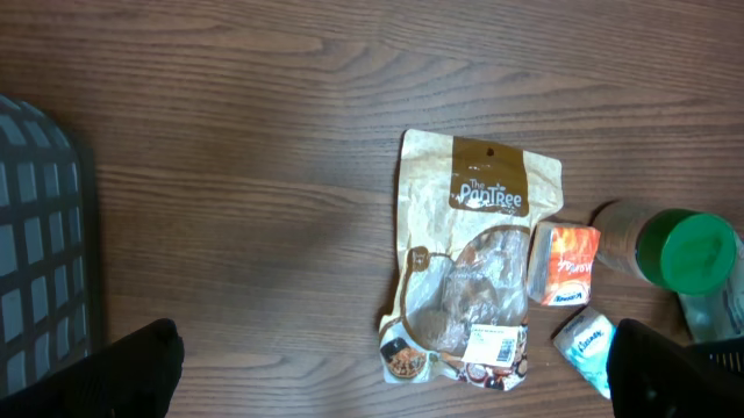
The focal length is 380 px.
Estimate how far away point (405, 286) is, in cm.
33.5
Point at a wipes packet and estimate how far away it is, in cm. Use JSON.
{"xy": [582, 341], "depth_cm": 35.6}
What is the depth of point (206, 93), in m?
0.310
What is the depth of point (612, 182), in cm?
36.3
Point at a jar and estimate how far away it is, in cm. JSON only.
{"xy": [670, 245], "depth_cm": 28.6}
